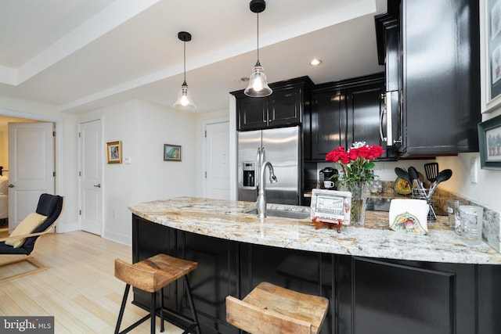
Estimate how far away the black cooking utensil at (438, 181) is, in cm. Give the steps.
Opposite edges: (427, 195), (452, 171)
Actual size ≈ 20.0 cm
Apparent size = sqrt((452 - 427)^2 + (195 - 171)^2) = 35 px
Focal length ≈ 240 px
Depth = focal length * actual size / apparent size = 240 * 20.0 / 35 = 137.1 cm
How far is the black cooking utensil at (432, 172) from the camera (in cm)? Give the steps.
Opposite edges: (431, 162), (431, 182)
Actual size ≈ 23.0 cm
Apparent size = 182 - 162 = 20 px
Depth = focal length * actual size / apparent size = 240 * 23.0 / 20 = 276.0 cm
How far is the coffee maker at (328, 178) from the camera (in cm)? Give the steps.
Opposite edges: (328, 166), (328, 189)
Actual size ≈ 31.8 cm
Apparent size = 189 - 166 = 23 px
Depth = focal length * actual size / apparent size = 240 * 31.8 / 23 = 331.8 cm
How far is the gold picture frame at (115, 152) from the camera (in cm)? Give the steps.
Opposite edges: (114, 141), (114, 163)
Actual size ≈ 38.7 cm
Apparent size = 163 - 141 = 22 px
Depth = focal length * actual size / apparent size = 240 * 38.7 / 22 = 422.2 cm
